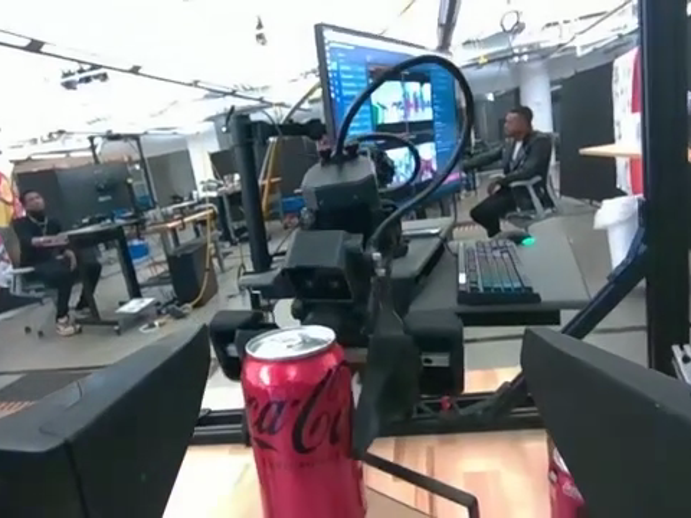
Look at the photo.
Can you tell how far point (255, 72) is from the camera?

~4.76 m

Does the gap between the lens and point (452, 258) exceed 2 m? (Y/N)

N

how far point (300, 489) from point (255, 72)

~5.02 m

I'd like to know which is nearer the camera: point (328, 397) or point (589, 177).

point (328, 397)

